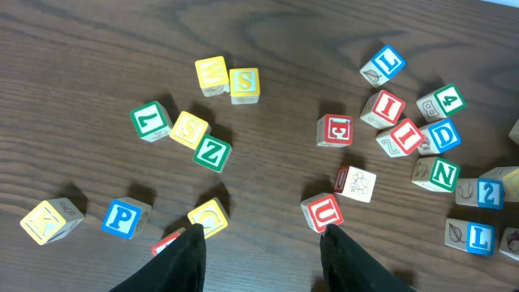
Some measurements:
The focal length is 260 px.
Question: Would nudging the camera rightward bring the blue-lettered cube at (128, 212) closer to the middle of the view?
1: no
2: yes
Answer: 1

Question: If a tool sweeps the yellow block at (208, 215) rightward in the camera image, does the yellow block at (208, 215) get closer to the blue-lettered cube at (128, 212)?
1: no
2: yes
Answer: 1

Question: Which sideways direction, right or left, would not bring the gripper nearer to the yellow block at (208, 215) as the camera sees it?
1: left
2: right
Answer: 2

